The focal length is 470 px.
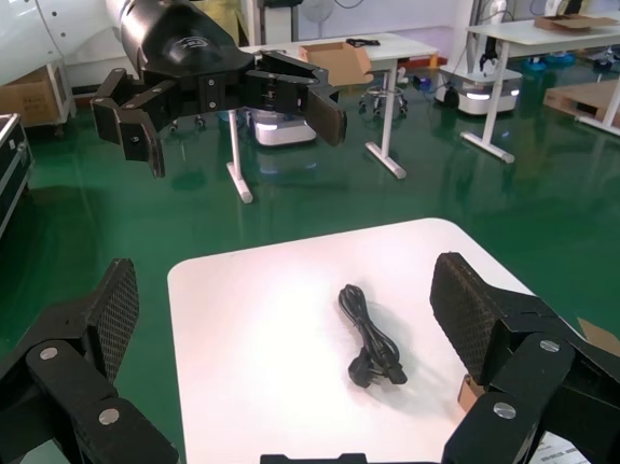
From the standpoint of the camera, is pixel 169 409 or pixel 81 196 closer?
pixel 169 409

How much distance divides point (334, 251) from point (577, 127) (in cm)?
362.1

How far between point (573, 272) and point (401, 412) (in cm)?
196.0

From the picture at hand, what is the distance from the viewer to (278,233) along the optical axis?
2.501 m

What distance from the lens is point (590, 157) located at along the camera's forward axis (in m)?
3.387

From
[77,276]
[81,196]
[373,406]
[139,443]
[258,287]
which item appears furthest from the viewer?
[81,196]

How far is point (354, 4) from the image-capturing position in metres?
4.062

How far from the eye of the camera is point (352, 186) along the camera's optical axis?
9.766 ft

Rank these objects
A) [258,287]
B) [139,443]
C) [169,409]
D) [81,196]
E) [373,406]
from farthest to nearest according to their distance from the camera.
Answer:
[81,196]
[169,409]
[258,287]
[373,406]
[139,443]

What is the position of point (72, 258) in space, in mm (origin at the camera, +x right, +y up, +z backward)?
(-1197, -135, -2245)

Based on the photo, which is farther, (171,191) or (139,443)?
(171,191)

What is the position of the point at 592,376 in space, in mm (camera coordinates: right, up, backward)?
(58, -30, -104)

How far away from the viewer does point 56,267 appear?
2183 mm

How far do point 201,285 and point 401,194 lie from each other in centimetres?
219.1

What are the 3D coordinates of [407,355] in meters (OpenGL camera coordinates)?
(0.143, -0.186, -0.720)

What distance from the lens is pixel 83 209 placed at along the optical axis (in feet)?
8.780

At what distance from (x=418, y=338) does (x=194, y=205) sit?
219.6 centimetres

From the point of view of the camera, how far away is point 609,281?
2.219m

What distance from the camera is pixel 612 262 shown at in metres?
2.348

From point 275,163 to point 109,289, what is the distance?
3.192m

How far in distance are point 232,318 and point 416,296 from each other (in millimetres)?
321

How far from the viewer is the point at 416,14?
4.304 m

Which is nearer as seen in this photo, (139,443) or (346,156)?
(139,443)
